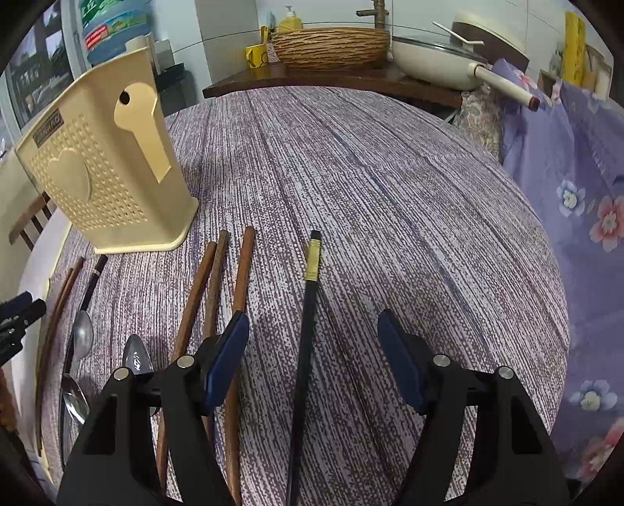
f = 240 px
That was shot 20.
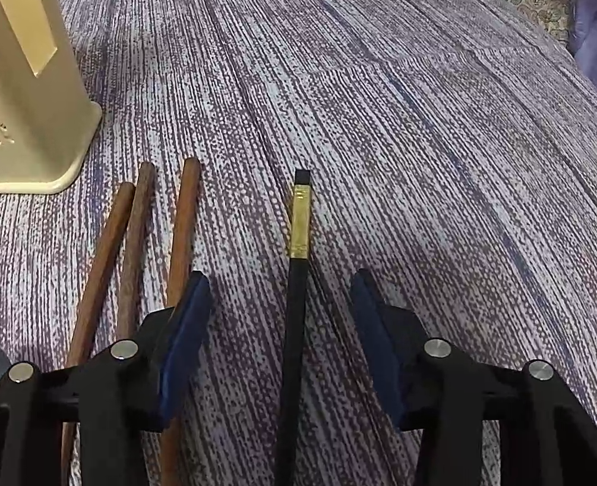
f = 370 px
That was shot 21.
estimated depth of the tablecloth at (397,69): 19.1 cm.
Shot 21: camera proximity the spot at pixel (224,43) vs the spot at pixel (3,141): The spot at pixel (3,141).
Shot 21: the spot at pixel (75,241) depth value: 13.5 cm.
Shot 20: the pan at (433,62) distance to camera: 38.1 cm.
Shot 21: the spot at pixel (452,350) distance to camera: 7.8 cm.
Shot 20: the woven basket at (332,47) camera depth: 46.0 cm.
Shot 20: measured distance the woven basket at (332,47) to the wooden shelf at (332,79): 10.6 cm.
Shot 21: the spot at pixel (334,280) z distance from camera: 13.2 cm.
